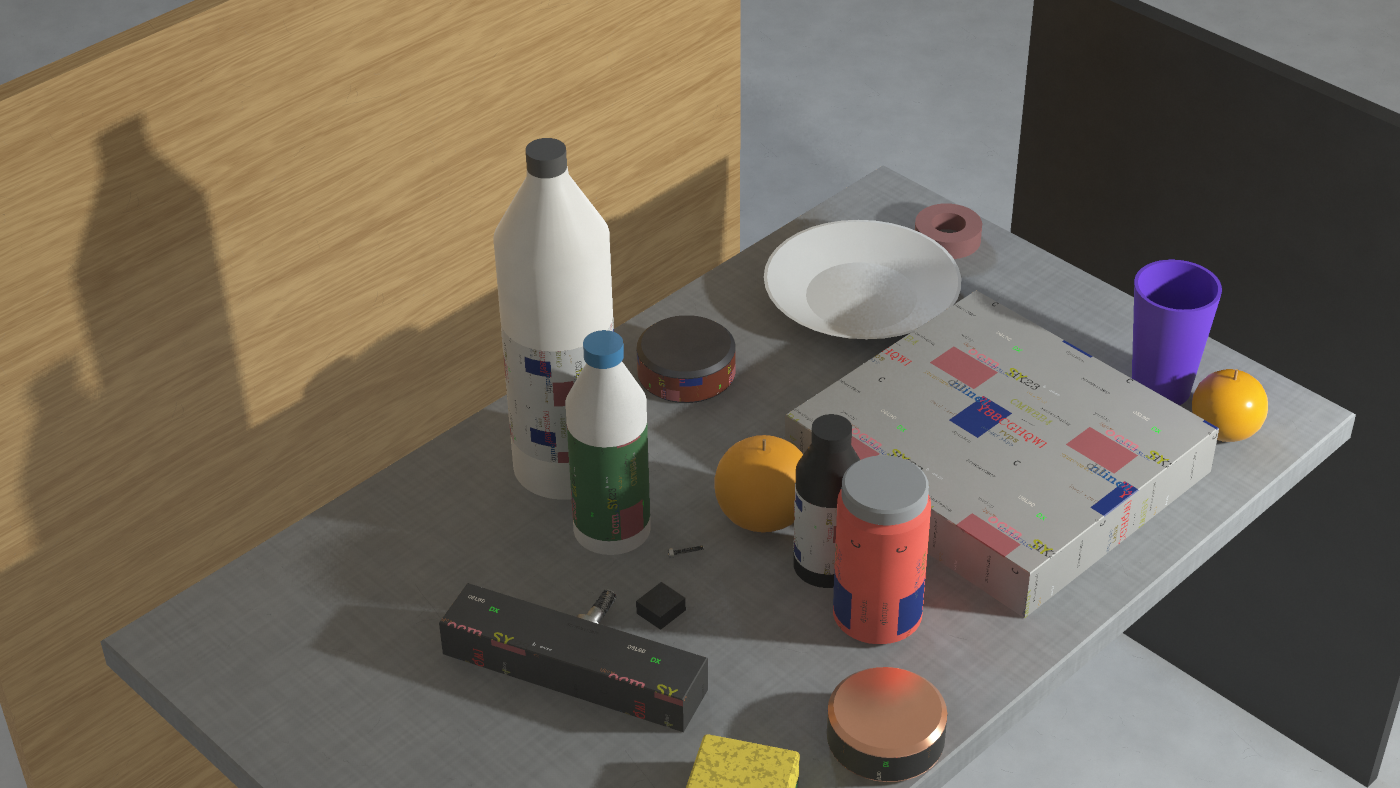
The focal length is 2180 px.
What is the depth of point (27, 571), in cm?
185.6
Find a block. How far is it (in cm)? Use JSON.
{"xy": [661, 605], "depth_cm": 166.2}
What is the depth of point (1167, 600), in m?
2.504
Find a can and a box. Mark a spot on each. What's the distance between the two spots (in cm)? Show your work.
Can: pixel (686, 359), depth ≈ 185.4 cm
Box: pixel (1017, 445), depth ≈ 174.5 cm
Gap across the image ≈ 27.4 cm
Depth gap = 185.4 - 174.5 = 10.9 cm
Total distance = √(gap across the image² + depth gap²) = √(27.4² + 10.9²) = 29.5 cm
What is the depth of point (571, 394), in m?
1.652
